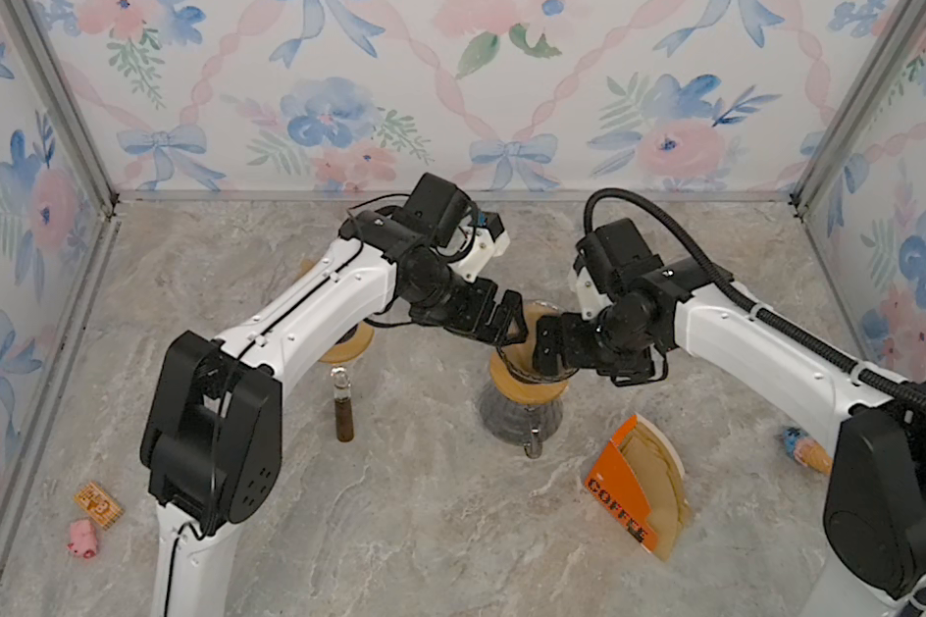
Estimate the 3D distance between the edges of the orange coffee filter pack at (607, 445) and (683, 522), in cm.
14.4
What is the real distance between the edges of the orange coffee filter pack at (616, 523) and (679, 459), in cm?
10.8
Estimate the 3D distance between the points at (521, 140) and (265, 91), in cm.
41.9
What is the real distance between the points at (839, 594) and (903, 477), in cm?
15.1
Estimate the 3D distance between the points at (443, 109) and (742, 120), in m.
0.48
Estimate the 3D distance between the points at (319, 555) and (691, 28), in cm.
87.6
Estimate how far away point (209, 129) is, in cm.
117.9
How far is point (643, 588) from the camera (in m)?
0.85
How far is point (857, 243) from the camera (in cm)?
115.1
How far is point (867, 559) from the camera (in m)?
0.51
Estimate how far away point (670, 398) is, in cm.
100.5
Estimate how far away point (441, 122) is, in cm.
117.9
